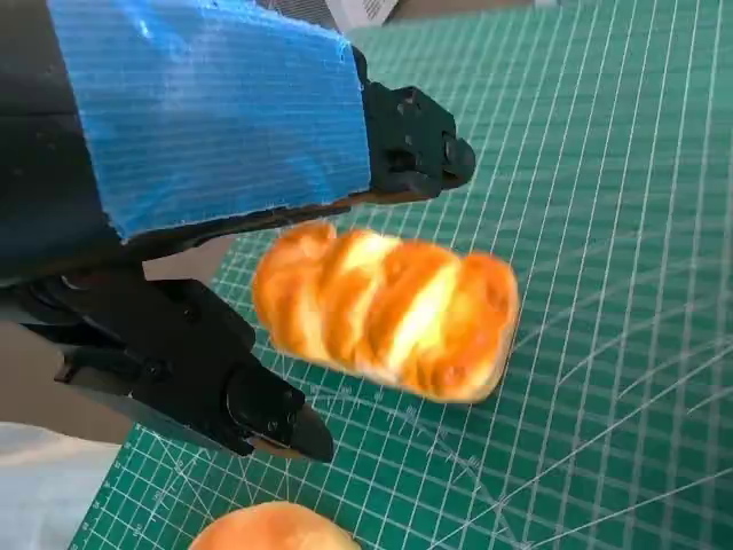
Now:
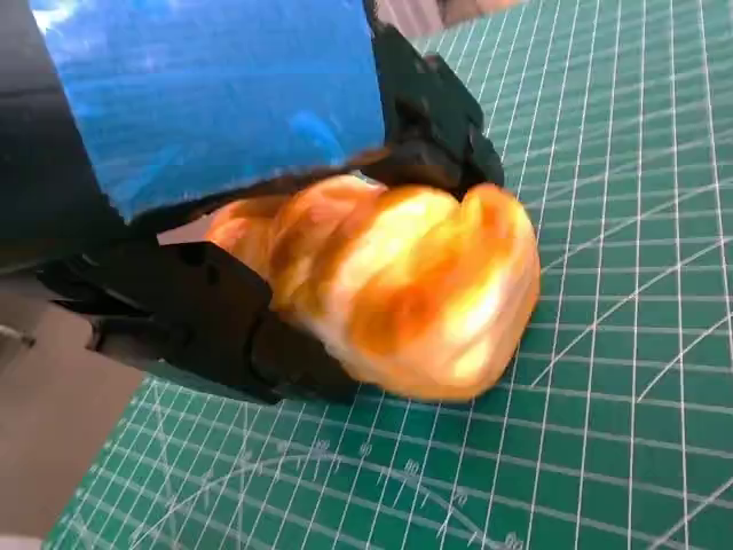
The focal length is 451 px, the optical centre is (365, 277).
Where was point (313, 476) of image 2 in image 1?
[340, 411]
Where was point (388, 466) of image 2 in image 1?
[395, 409]
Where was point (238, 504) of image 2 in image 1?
hidden
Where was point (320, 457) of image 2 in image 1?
[344, 399]
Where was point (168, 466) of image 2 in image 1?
hidden
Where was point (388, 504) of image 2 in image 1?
[394, 434]
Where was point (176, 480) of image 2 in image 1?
hidden
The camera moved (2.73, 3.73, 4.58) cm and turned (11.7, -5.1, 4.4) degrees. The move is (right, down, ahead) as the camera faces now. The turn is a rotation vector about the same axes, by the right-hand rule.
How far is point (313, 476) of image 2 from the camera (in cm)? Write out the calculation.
In image 1: (340, 411)
Lens distortion: small
Corrected for the turn = (340, 411) rotated by (-11.7, 5.1, -4.4) degrees = (395, 519)
Shift in x = 395 - 313 = 82 px
Pixels from centre = 395 - 365 = 30 px
Depth = (focal length × move right - pixels from centre × move ahead) / shift = (451 × 2.73 - 30 × 4.58) / 82 = (1231.23 - 137.4) / 82 = 1093.83 / 82 = 13.3 cm
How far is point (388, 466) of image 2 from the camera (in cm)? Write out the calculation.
In image 1: (395, 409)
Lens distortion: small
Corrected for the turn = (395, 409) rotated by (-11.7, 5.1, -4.4) degrees = (455, 514)
Shift in x = 455 - 388 = 67 px
Pixels from centre = 455 - 365 = 90 px
Depth = (focal length × move right - pixels from centre × move ahead) / shift = (451 × 2.73 - 90 × 4.58) / 67 = (1231.23 - 412.2) / 67 = 819.03 / 67 = 12.2 cm
